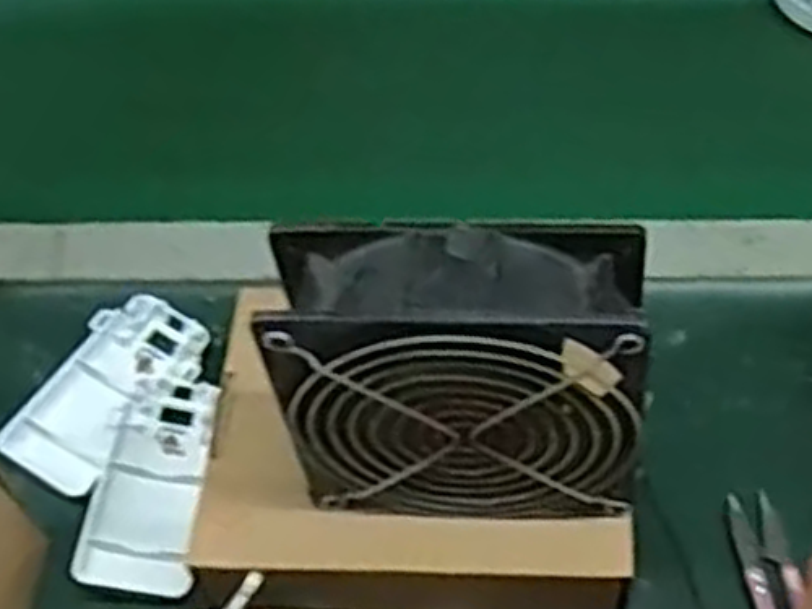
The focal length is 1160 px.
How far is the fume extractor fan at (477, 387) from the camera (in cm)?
39.2
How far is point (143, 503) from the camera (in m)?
0.481
